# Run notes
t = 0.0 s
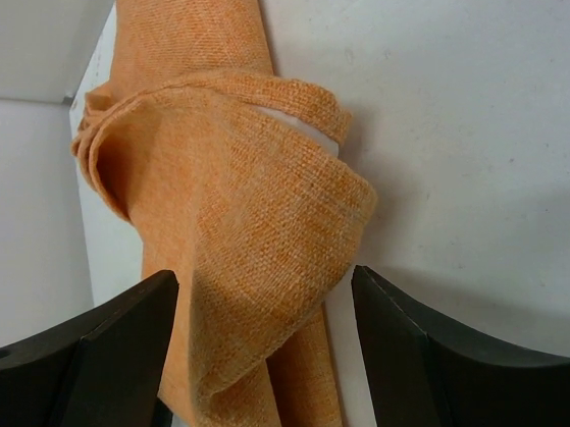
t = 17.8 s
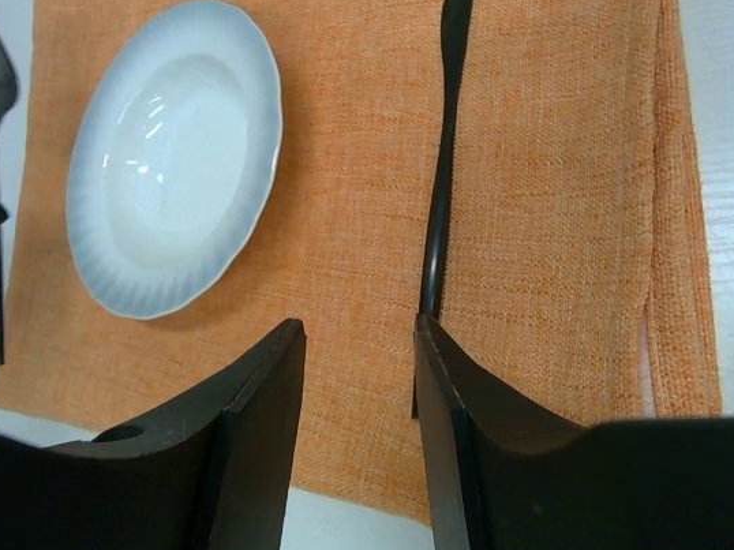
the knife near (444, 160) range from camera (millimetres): 238
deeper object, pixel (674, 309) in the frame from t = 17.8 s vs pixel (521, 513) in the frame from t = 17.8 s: pixel (674, 309) in the frame from t = 17.8 s
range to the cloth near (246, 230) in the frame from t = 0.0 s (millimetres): 143
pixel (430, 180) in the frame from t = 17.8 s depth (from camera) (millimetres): 243
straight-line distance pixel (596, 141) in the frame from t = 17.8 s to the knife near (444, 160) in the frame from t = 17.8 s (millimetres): 66
